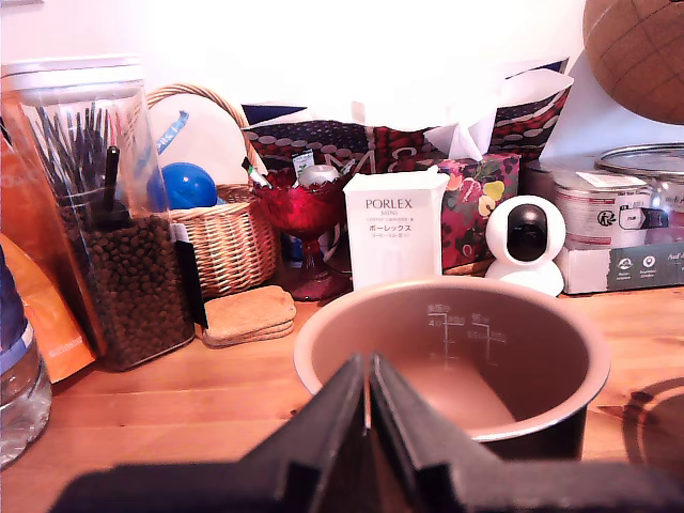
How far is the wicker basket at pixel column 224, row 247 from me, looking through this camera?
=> 0.551 m
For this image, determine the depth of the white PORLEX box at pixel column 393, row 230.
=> 0.460 m
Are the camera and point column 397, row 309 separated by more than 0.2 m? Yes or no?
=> yes
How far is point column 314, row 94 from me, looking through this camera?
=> 0.699 m
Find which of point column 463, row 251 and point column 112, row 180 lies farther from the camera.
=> point column 463, row 251
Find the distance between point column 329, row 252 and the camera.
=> 0.583 m
